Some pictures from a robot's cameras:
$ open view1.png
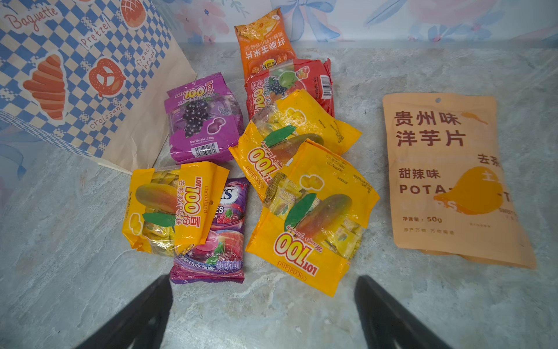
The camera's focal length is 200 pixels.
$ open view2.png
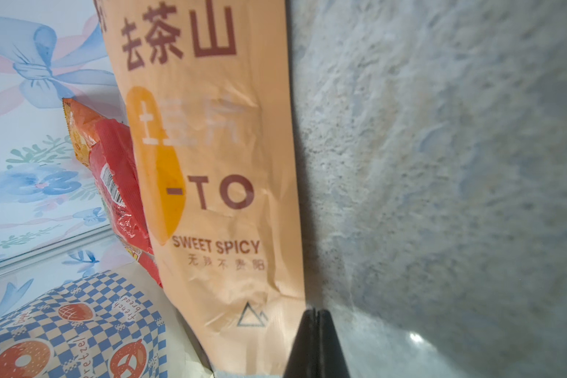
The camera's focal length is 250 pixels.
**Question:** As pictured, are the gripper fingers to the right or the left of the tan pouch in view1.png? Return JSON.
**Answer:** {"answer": "left"}

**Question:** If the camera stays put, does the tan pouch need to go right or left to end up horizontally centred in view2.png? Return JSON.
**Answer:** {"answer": "right"}

